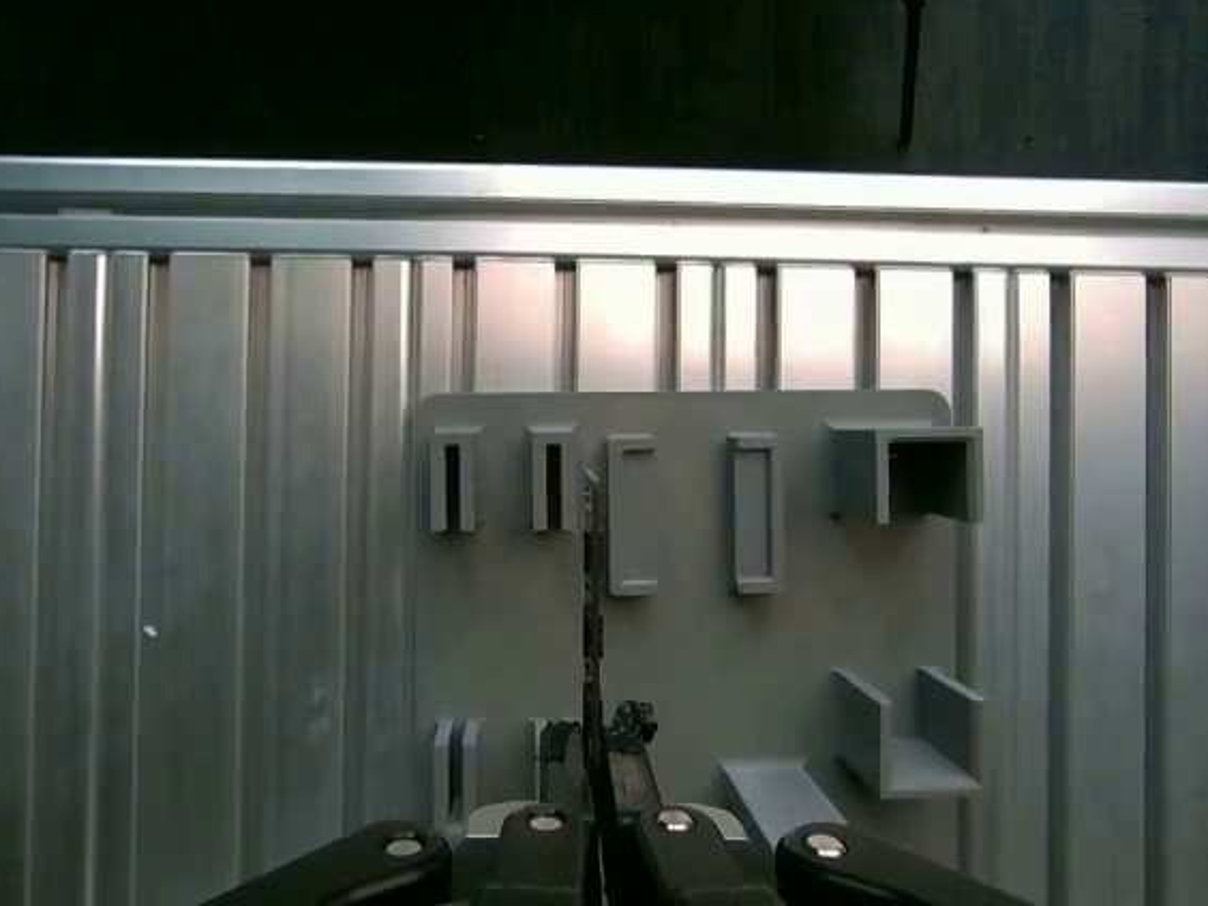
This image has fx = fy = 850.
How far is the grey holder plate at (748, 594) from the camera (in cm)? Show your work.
Actual span ~ 20.9 cm
Edges: (416, 625), (956, 625)
Apparent span = 956 - 416 = 540 px
Distance = focal length * actual span / apparent span = 850 * 20.9 / 540 = 32.9 cm
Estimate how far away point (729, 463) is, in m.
0.323
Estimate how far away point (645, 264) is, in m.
0.334
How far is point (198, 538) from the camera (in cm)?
32.6
